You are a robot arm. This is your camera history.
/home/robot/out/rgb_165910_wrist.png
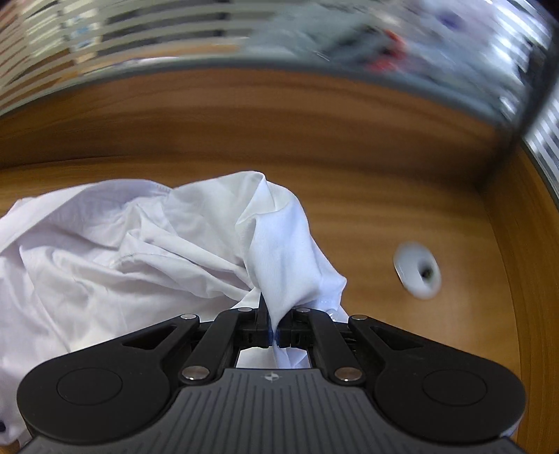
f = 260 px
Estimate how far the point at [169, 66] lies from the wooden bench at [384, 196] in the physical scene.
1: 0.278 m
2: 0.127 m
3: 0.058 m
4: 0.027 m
1

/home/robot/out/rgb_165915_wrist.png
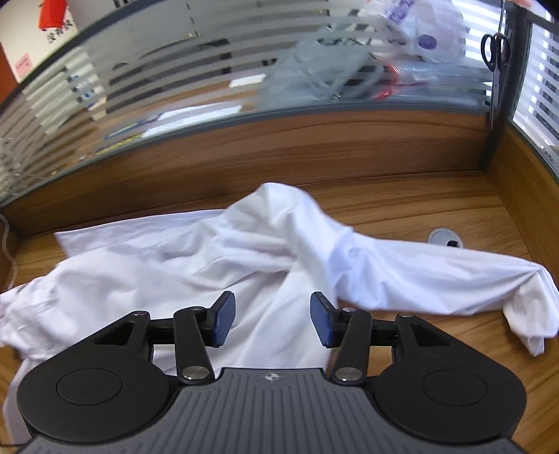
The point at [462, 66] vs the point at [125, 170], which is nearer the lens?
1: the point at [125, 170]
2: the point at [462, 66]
2

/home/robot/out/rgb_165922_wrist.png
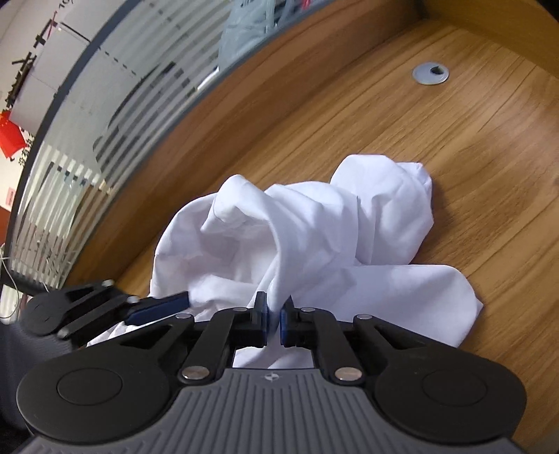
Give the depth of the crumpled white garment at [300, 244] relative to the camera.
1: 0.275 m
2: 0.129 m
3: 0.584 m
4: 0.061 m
2

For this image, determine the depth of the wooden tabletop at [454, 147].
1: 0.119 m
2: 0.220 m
2

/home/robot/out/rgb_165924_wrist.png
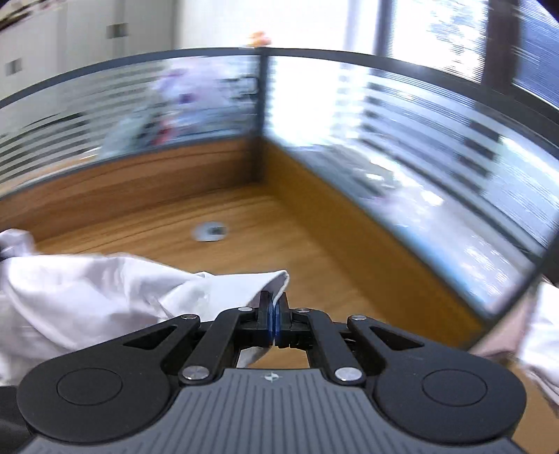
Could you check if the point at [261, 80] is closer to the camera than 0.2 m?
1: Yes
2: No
2

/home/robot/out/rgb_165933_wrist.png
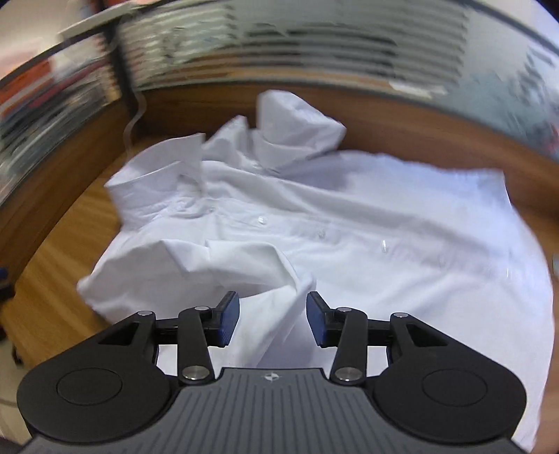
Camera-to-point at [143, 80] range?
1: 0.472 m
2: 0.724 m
1

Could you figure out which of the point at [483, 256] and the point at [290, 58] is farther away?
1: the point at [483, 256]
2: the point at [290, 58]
2

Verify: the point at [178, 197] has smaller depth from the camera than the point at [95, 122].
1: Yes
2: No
1

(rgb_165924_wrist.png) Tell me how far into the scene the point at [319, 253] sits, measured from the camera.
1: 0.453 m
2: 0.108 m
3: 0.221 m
1

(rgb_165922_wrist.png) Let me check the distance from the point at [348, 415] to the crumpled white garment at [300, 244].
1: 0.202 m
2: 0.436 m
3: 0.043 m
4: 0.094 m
4

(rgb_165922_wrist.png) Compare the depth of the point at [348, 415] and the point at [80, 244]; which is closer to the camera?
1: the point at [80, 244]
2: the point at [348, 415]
2

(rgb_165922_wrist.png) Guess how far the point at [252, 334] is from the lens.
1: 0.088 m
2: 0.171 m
1

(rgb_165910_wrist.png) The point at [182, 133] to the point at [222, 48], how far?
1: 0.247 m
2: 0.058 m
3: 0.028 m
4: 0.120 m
4

